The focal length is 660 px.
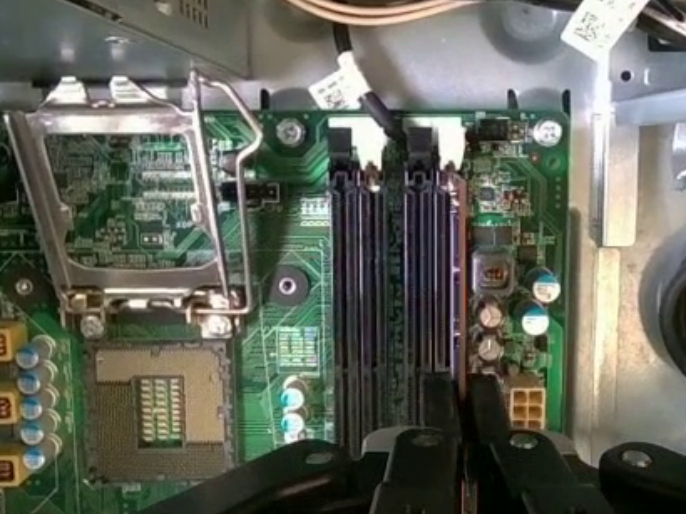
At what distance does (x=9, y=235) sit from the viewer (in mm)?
197

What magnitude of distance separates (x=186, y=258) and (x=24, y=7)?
4.19 inches

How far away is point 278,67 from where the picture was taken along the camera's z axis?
19.2 centimetres

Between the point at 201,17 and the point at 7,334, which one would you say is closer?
the point at 201,17

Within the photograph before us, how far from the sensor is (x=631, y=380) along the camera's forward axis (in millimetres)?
204

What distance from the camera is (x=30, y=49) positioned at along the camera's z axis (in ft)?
0.435

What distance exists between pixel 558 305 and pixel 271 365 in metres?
0.085

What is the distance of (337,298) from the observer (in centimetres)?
18.7

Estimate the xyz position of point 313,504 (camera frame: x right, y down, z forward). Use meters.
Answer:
(-0.004, 0.038, 0.106)

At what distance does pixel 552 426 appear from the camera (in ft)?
0.639

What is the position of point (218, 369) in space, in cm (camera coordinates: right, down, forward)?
(-3.5, 3.2, 19.6)

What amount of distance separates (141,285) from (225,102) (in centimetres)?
5.5

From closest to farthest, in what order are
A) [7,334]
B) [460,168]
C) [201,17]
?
[201,17]
[460,168]
[7,334]

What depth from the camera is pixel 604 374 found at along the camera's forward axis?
0.203 metres

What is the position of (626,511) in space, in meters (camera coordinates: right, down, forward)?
(0.044, 0.039, 0.100)

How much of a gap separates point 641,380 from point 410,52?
0.125 meters

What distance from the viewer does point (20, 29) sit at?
109 mm

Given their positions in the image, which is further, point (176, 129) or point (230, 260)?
point (230, 260)

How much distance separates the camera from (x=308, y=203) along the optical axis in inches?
7.42

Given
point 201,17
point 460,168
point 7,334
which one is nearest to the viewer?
point 201,17

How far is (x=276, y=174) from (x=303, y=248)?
0.022 meters

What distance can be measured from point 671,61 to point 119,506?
208mm
